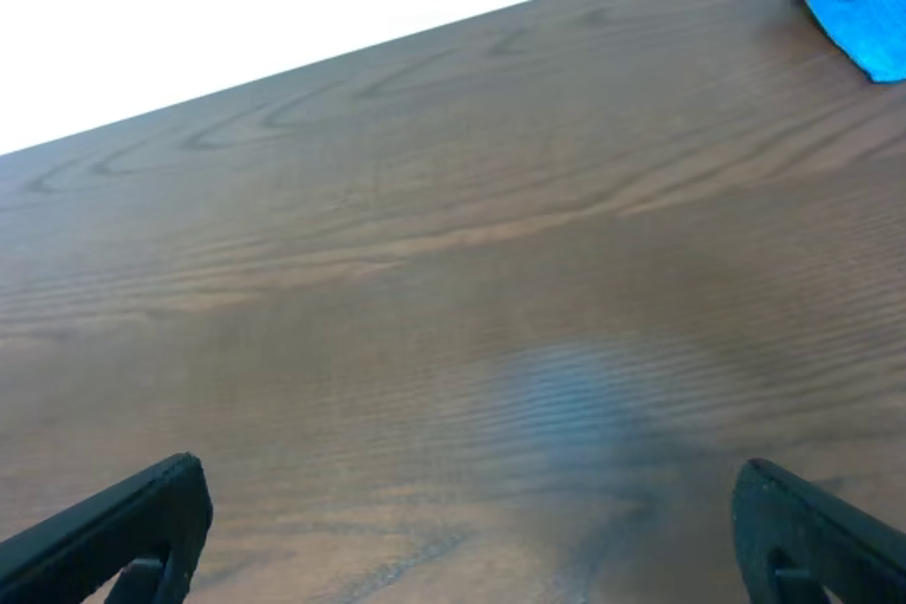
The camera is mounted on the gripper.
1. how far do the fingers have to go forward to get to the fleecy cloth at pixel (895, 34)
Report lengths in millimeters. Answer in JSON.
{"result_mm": 330}
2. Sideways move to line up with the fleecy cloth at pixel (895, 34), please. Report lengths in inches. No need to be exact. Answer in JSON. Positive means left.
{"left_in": -11}
